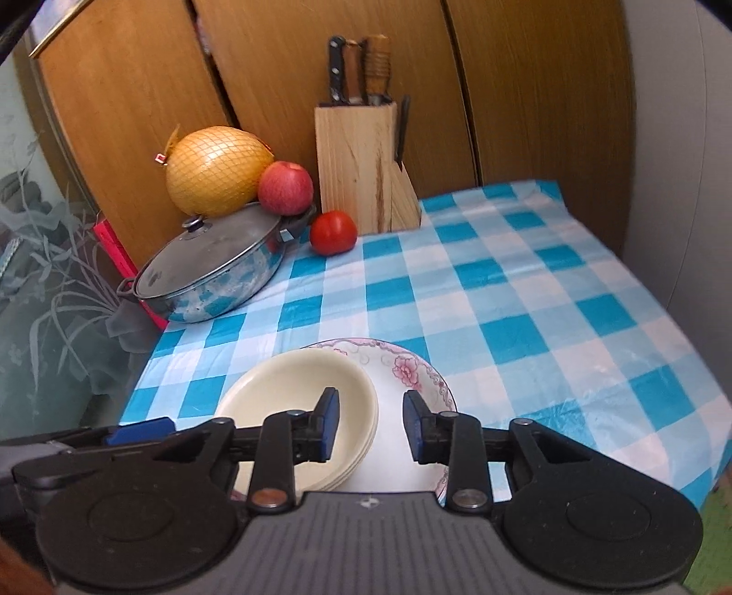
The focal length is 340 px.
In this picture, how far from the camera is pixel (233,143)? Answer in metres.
0.409

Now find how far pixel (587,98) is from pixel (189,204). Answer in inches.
27.5

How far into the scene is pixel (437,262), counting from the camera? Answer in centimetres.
42.9

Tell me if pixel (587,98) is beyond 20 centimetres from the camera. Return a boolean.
True

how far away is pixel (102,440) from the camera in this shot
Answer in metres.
0.152

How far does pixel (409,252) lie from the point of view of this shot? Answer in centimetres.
46.3

